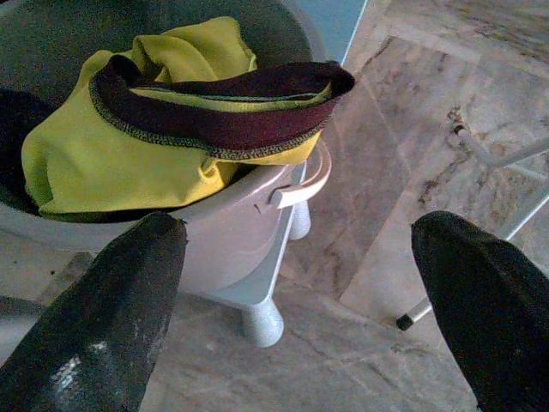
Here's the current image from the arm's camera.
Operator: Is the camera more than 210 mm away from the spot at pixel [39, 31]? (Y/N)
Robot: Y
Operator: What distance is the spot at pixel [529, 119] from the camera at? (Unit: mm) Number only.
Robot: 1026
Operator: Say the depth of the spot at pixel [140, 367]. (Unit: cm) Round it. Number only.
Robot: 7
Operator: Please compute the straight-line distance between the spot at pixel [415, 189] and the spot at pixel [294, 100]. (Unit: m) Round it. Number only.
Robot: 0.80
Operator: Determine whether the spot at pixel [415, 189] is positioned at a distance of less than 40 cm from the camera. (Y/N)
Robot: N
